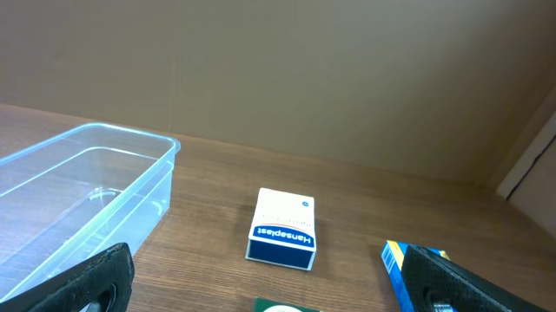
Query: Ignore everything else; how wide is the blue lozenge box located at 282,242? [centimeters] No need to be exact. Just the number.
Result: 8
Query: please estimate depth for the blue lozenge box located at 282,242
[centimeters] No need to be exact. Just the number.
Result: 32
